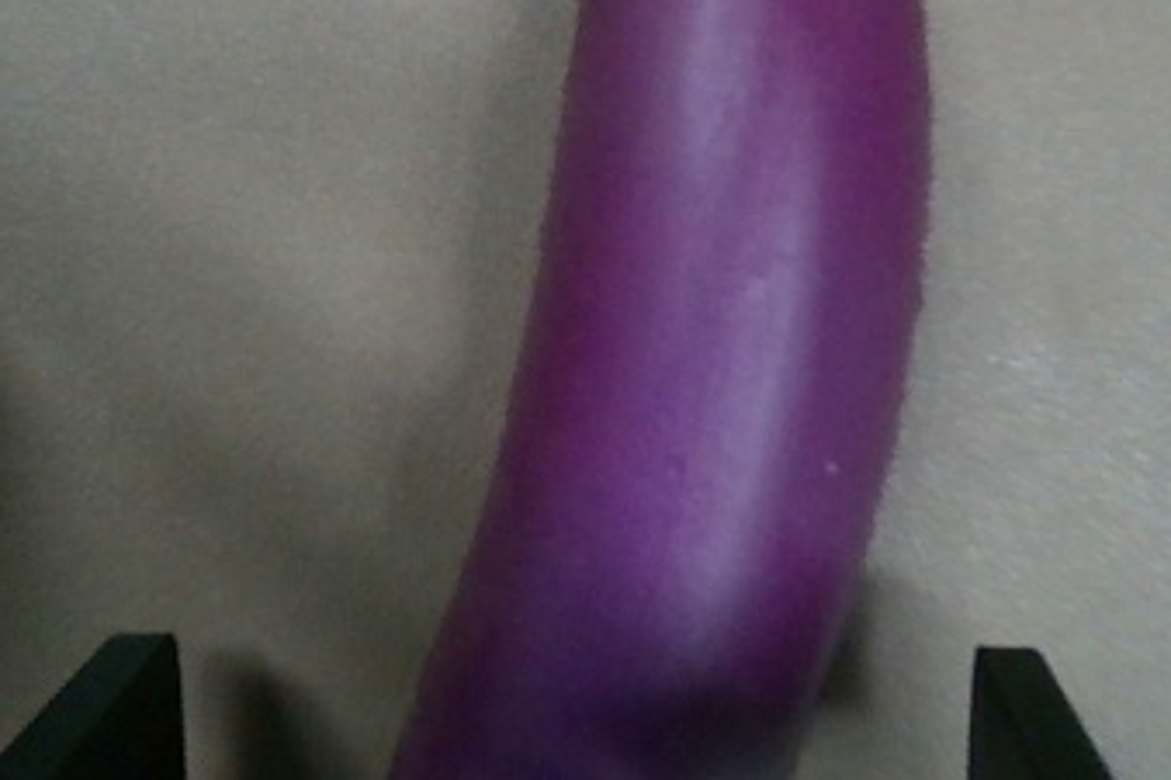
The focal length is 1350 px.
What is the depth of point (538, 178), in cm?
15.9
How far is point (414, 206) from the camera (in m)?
0.158
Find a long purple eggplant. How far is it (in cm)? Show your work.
Pixel: (625, 670)
Endpoints: (516, 385), (883, 487)
Size in the image = √((883 − 516)² + (487 − 385)²) = 381 px
True size ≈ 3.7 cm
Depth = focal length × true size ÷ size in the image = 1350 × 3.7 ÷ 381 = 13.1 cm
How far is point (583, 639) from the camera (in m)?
0.120
